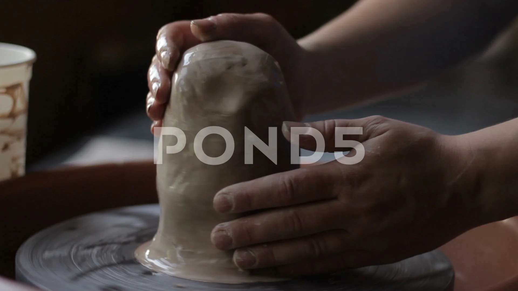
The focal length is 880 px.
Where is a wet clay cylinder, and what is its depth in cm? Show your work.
Pixel: (196, 182)
Edges: (181, 277), (243, 43)
Apparent size = √((243 − 181)² + (277 − 43)²) = 242 px
Physical size ≈ 17.0 cm
Distance from the camera = focal length × physical size / apparent size = 880 × 17.0 / 242 = 61.8 cm
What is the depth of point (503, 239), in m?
0.724
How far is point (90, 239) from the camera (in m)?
0.693
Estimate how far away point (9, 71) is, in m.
0.756
